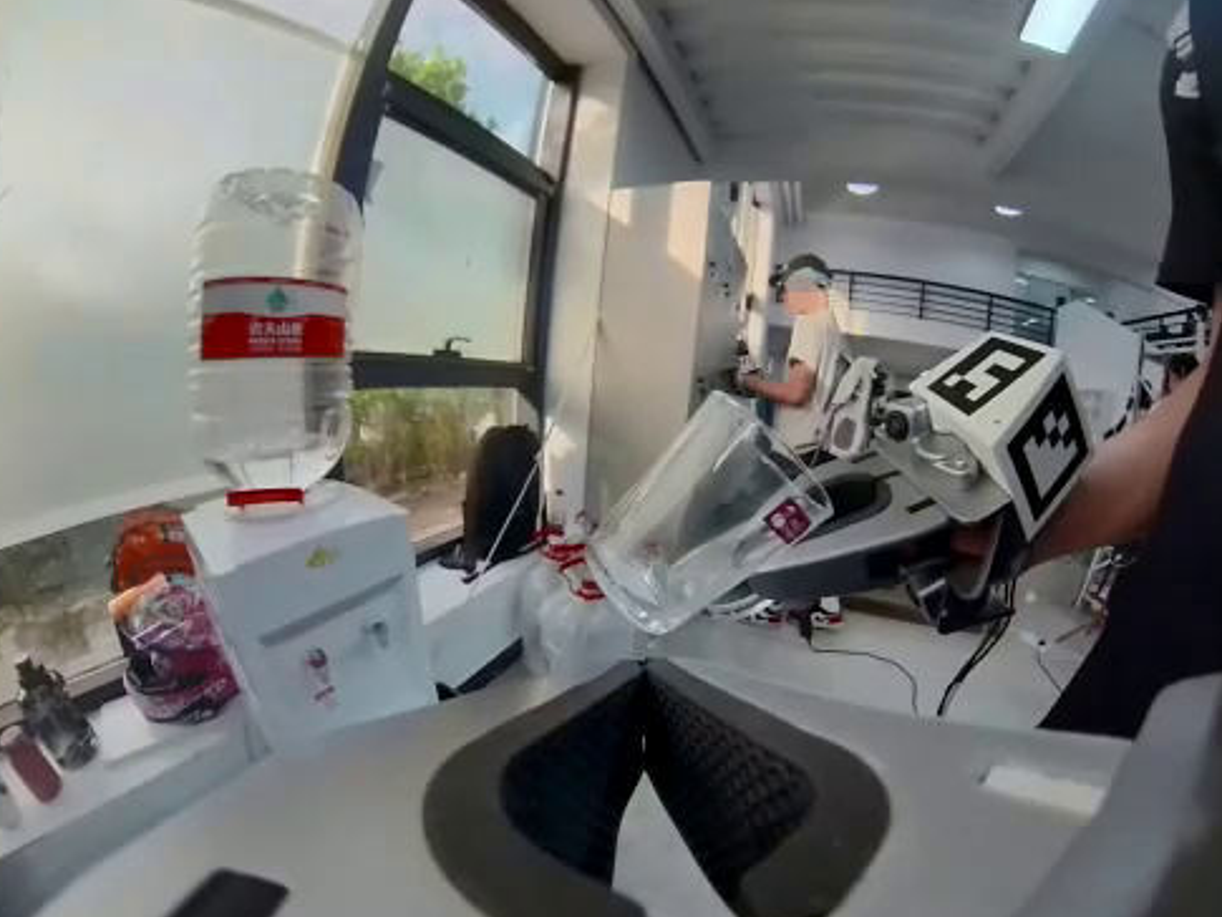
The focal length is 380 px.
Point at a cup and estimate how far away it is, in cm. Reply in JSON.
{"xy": [729, 497], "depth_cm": 15.9}
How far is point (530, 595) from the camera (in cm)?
124.6
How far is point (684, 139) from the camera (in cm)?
194.4
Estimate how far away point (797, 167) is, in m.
2.10
